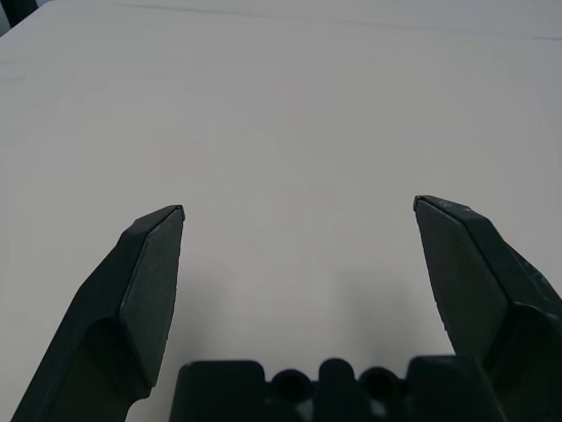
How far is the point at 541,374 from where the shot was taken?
7.6 centimetres

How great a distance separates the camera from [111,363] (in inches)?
3.17

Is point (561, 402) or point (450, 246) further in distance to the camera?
point (450, 246)

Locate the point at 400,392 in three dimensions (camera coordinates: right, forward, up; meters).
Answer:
(0.019, 0.065, -0.029)

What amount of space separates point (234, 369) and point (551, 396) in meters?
0.056

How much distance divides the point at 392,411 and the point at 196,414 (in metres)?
0.029

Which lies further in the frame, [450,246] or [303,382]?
[450,246]

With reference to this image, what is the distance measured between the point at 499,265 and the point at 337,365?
0.145ft

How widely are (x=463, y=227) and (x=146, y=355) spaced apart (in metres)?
0.079

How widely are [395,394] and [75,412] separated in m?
0.053

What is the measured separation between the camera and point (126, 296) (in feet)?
0.265

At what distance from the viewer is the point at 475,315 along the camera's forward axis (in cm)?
9.1

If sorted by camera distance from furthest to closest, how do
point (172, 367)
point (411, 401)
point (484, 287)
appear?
point (172, 367) > point (484, 287) > point (411, 401)

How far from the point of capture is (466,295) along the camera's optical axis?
0.095 m

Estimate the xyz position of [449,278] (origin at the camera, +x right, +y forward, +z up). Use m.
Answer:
(0.043, 0.103, -0.017)

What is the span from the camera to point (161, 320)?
0.099 m

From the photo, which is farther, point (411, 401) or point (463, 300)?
point (463, 300)

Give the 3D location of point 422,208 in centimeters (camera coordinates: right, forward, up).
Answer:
(4.2, 12.2, 0.1)

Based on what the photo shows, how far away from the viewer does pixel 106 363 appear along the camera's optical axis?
79 millimetres

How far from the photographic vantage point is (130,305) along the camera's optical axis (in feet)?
0.267

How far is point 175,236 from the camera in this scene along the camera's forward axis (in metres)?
0.116

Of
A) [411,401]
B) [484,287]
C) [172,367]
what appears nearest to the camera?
[411,401]

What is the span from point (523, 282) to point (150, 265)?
0.081 metres
